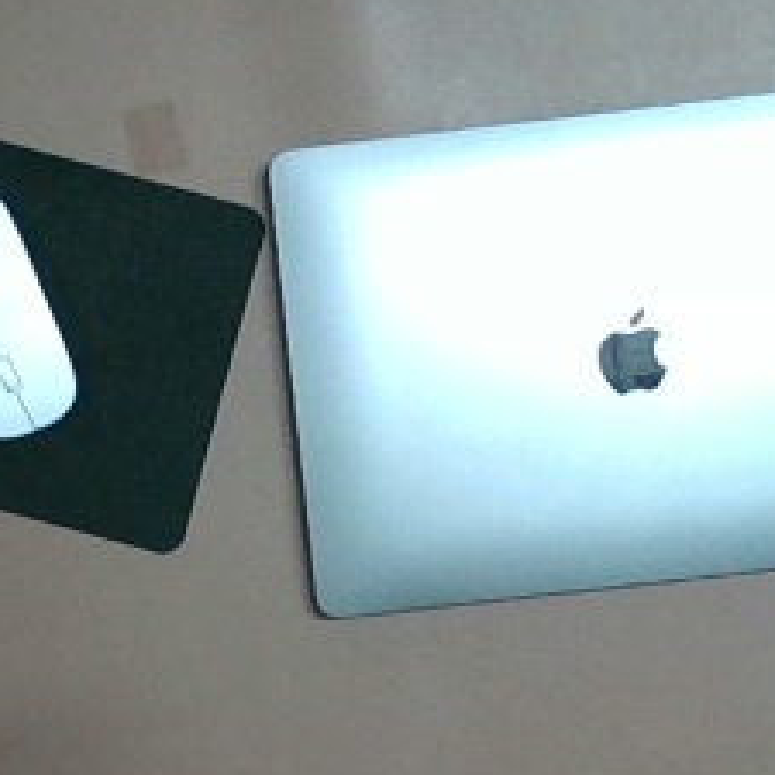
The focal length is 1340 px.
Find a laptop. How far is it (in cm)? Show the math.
Position in the image: (649, 346)
Endpoints: (606, 116), (659, 581)
Apparent size = sqrt((659 - 606)**2 + (581 - 116)**2) = 468 px
Actual size ~ 20.9 cm
Distance = focal length * actual size / apparent size = 1340 * 20.9 / 468 = 59.8 cm
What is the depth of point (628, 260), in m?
0.594
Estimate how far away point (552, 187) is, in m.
0.591
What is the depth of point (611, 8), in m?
0.586
